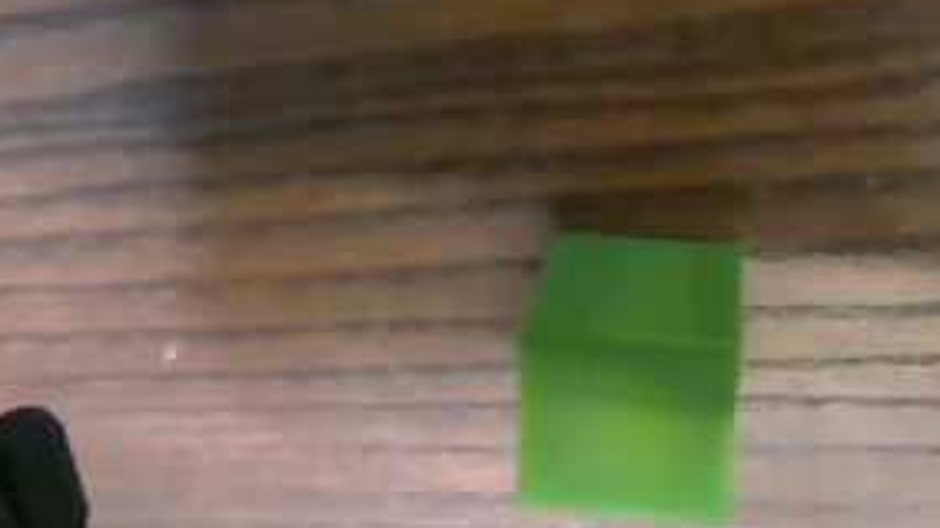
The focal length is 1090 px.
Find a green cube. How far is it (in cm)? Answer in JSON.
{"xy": [629, 376], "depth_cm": 12.3}
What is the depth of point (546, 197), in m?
0.148
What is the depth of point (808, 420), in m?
0.155
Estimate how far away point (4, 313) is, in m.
0.164
